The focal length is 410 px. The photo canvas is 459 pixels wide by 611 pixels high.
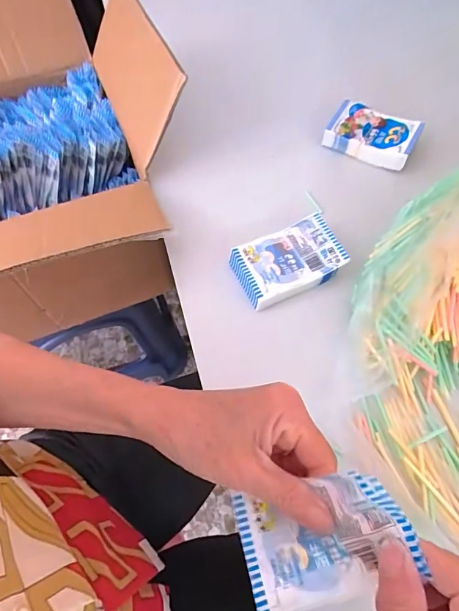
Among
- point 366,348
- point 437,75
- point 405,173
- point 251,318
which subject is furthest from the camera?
point 437,75

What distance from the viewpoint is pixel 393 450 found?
0.353 metres

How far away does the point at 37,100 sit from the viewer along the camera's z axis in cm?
60.2

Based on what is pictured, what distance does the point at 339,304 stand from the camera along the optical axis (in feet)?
1.348

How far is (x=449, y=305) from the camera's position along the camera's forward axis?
0.376 metres

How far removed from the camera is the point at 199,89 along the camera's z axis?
3.677 ft

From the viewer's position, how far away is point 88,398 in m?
0.263

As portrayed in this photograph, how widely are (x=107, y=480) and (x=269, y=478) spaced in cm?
31.8

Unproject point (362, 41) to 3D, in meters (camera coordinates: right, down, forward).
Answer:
(0.348, -0.691, 1.081)

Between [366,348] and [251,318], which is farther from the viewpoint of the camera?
[251,318]

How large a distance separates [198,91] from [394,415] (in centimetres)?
104.2

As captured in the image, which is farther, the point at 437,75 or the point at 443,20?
the point at 437,75

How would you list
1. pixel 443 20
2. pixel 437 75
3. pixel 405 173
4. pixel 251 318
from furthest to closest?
pixel 437 75 > pixel 443 20 > pixel 405 173 > pixel 251 318

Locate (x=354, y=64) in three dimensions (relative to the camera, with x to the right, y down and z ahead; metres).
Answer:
(0.341, -0.658, 1.127)

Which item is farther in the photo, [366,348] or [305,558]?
[366,348]

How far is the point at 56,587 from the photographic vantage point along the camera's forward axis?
9.06 inches

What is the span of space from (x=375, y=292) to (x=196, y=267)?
0.188 m

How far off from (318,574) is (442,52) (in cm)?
126.4

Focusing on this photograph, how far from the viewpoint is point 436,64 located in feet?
3.585

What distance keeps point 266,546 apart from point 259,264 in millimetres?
261

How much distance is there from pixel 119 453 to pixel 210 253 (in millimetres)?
261

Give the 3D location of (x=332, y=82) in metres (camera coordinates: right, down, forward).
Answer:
(0.292, -0.634, 1.174)

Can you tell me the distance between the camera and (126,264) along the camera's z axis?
0.568 m
